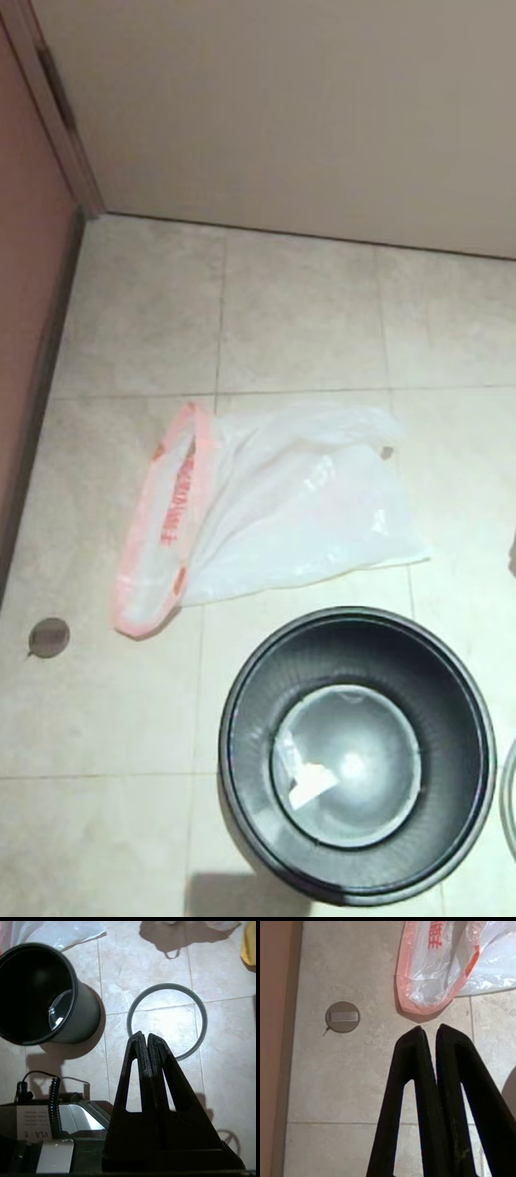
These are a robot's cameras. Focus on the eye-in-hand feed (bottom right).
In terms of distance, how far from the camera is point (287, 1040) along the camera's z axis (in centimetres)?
71.2

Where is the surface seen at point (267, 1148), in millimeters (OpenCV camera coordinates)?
(-159, 131, 596)

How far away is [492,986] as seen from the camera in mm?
805

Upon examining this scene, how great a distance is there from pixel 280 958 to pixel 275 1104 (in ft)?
0.722

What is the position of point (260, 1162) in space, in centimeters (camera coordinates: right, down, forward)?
(-16.0, 14.2, 56.3)

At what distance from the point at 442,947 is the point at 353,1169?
43.1 centimetres

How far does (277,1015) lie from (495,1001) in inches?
15.17

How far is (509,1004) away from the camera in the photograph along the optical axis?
0.808 meters

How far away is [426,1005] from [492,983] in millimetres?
133

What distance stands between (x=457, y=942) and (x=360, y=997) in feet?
0.630

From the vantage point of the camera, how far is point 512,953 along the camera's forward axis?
824 mm

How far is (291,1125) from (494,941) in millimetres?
485

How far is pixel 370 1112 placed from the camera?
0.713m

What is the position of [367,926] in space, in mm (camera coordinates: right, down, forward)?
(-39, -233, 865)

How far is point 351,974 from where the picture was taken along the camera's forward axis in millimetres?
817

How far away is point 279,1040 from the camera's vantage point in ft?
2.189

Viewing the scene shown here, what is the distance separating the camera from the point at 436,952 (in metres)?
0.835

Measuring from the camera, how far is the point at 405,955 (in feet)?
2.697
